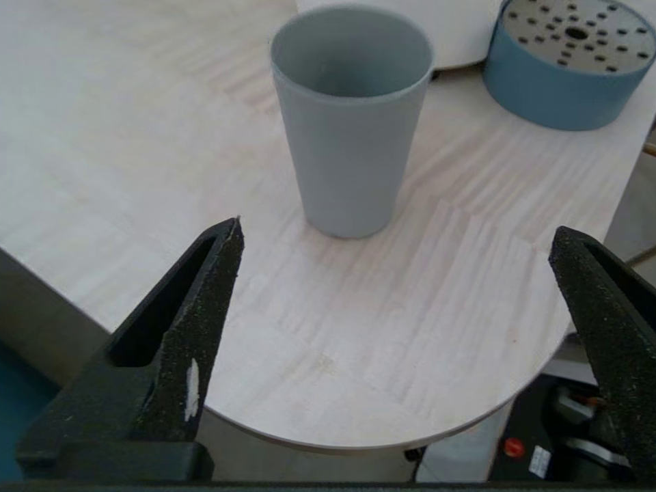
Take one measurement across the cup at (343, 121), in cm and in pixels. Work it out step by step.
Real span ≈ 7.1 cm
Opposite edges: (285, 128), (419, 114)
Span in the image = √((419 - 285)² + (128 - 114)²) = 135 px
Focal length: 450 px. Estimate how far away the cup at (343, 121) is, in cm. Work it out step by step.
Depth = focal length × real span / span in the image = 450 × 7.1 / 135 = 23.7 cm
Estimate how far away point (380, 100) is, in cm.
20.8
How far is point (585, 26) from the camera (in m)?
0.360
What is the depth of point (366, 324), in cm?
27.0
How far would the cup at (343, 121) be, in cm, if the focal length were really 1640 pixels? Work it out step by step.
Depth = focal length × real span / span in the image = 1640 × 7.1 / 135 = 86.3 cm
